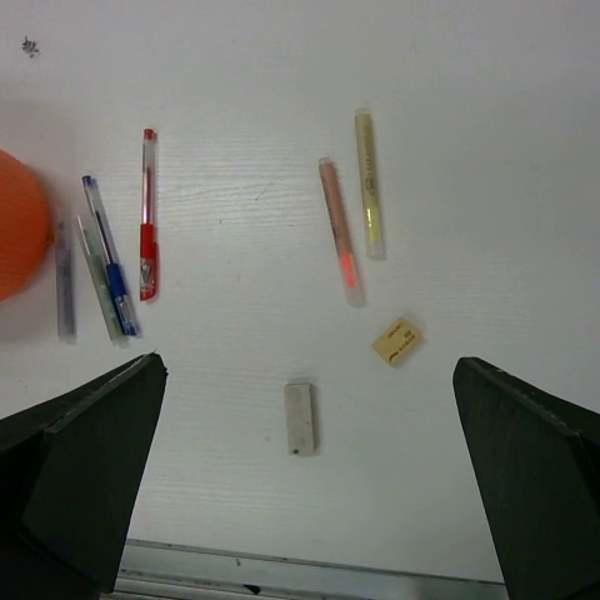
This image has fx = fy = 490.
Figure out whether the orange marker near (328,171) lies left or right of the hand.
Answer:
right
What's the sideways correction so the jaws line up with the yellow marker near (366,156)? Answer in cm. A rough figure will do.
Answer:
right: 5 cm
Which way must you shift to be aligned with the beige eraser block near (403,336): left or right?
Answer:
right
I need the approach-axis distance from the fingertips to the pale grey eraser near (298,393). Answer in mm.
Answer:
113 mm
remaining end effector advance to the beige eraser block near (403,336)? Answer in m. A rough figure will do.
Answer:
0.14 m
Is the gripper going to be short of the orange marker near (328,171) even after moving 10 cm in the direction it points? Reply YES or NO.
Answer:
YES
